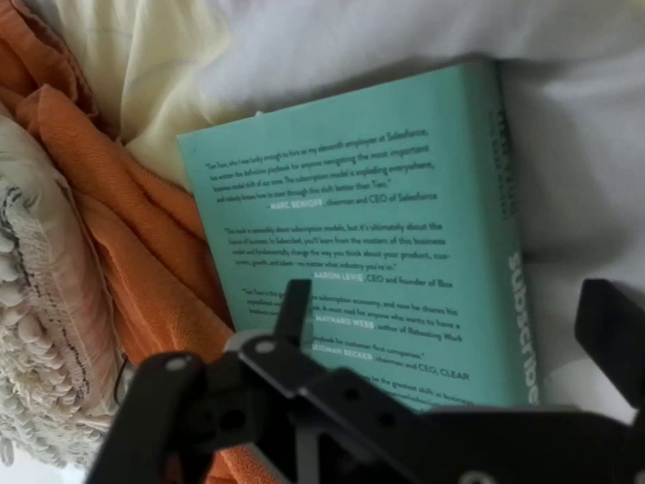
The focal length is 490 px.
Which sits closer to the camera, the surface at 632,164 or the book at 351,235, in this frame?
I'd say the surface at 632,164.

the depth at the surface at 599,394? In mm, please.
The depth is 169mm.

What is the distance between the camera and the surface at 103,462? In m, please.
I'd estimate 0.083m.

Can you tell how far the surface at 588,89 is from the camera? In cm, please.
It's 13.3cm away.

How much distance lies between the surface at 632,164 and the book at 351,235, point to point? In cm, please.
They're about 10.2cm apart.

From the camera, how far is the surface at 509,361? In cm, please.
About 17.5cm.

